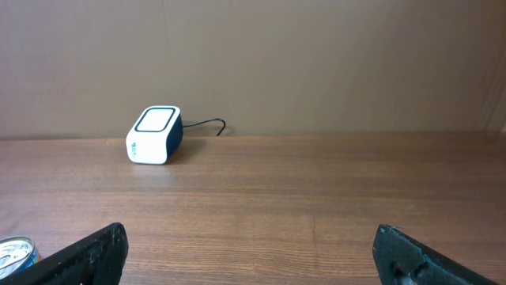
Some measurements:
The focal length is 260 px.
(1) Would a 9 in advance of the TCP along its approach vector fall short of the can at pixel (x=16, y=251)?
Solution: No
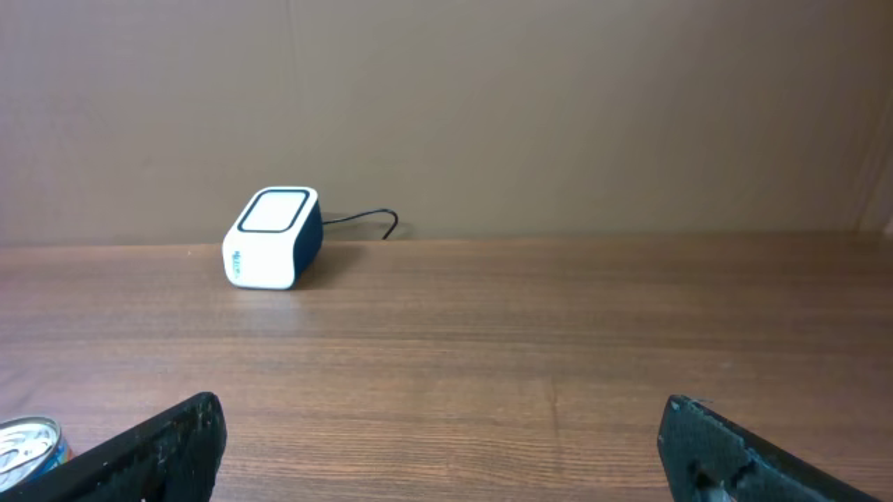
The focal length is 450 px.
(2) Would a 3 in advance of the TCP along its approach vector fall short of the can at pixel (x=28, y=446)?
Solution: Yes
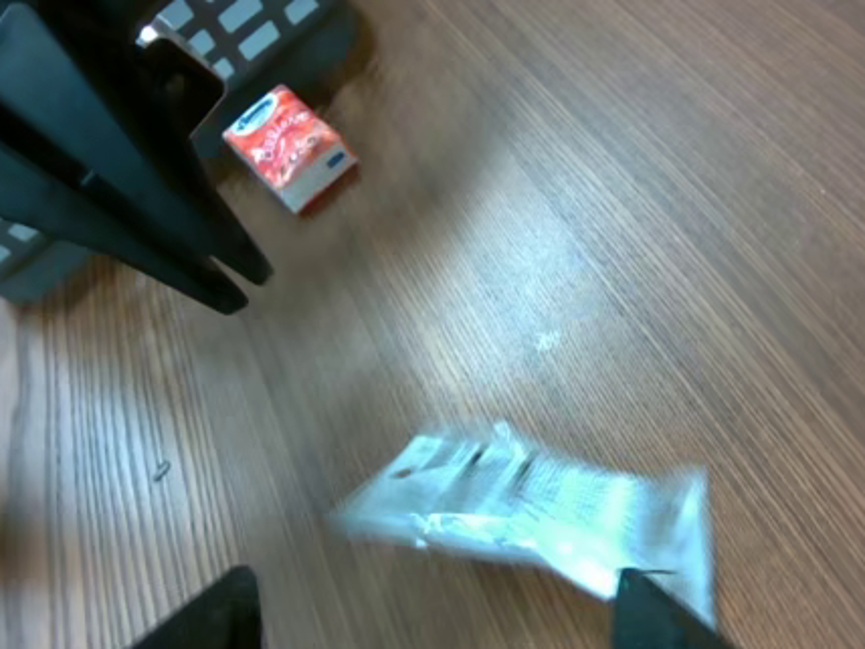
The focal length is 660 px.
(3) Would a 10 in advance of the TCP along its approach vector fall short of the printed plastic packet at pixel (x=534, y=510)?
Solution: No
